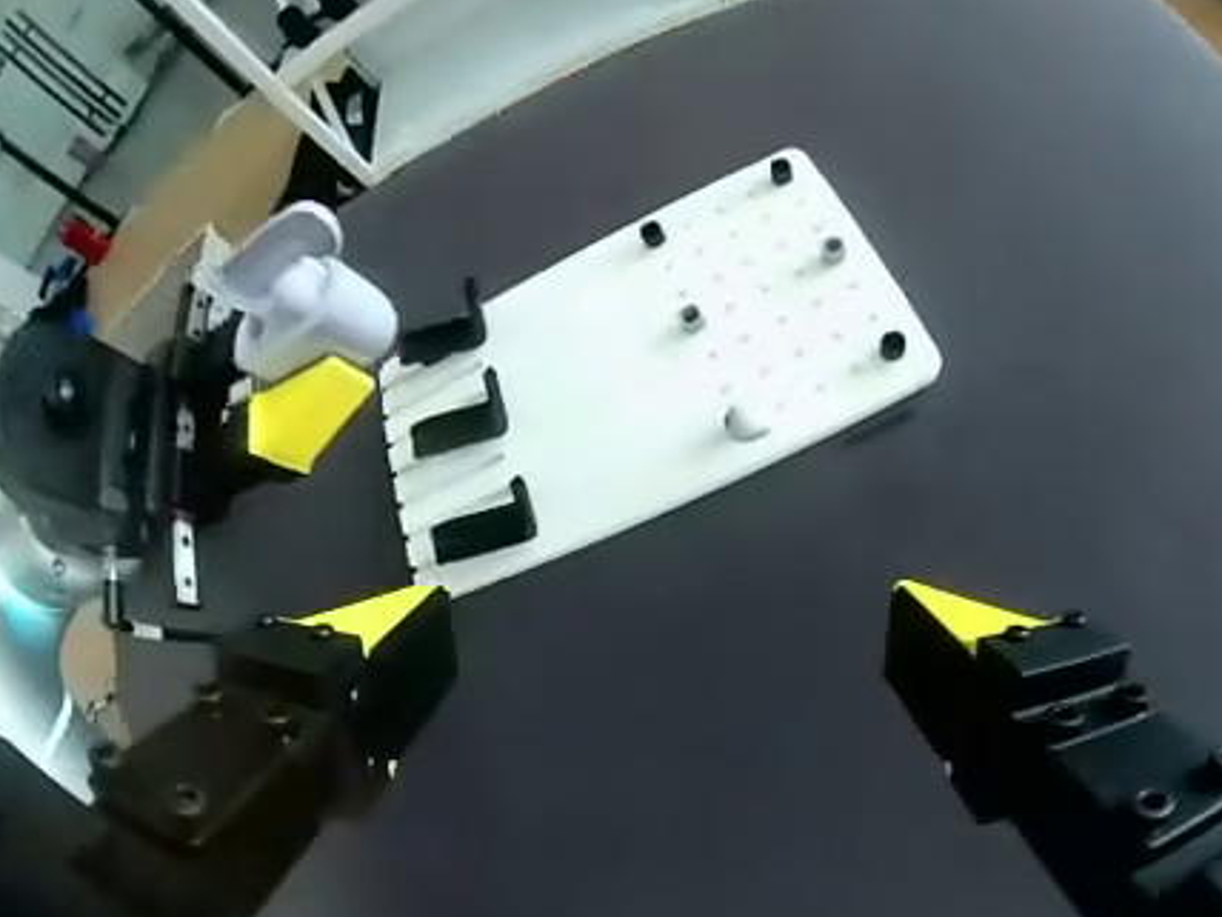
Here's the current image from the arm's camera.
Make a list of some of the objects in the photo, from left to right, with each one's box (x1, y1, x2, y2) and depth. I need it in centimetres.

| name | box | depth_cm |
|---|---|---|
| white plastic device | [217, 203, 397, 383] | 13.9 |
| white pegboard | [380, 149, 942, 594] | 30.4 |
| black plastic bracket | [400, 277, 488, 366] | 33.0 |
| black plastic bracket | [411, 369, 508, 460] | 30.1 |
| black plastic bracket | [431, 477, 537, 563] | 27.1 |

